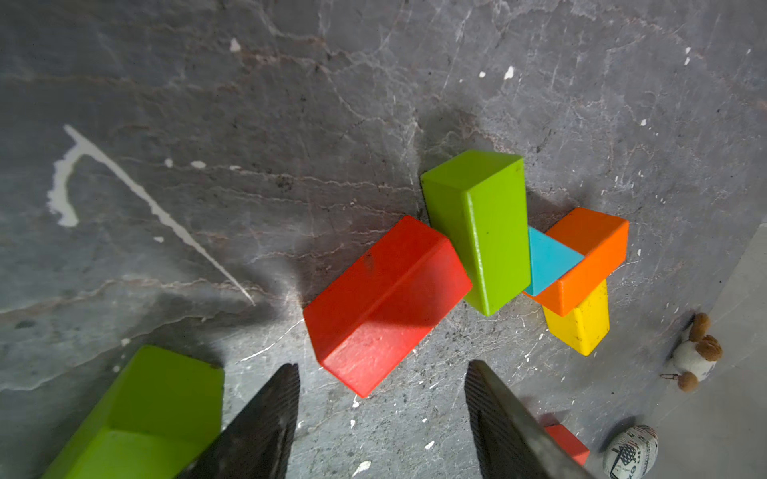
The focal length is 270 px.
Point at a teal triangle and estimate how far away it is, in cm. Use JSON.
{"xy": [552, 258], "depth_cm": 12.8}
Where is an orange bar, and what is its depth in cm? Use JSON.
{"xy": [592, 232], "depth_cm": 15.5}
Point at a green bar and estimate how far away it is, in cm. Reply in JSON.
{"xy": [153, 423], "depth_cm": 7.3}
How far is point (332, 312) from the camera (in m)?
0.10
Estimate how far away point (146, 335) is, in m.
0.09
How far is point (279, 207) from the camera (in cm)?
9.5
